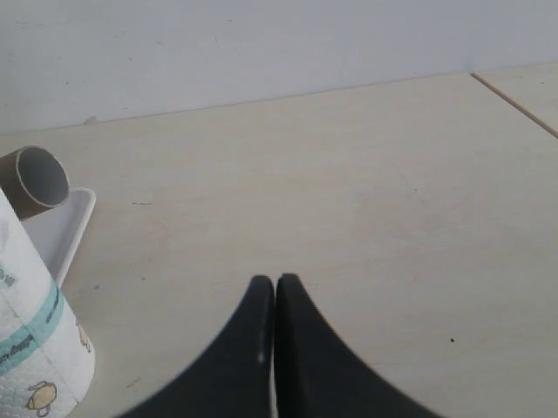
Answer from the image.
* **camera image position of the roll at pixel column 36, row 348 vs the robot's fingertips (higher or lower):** lower
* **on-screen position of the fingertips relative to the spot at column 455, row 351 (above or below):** above
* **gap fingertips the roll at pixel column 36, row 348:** 0.205 m
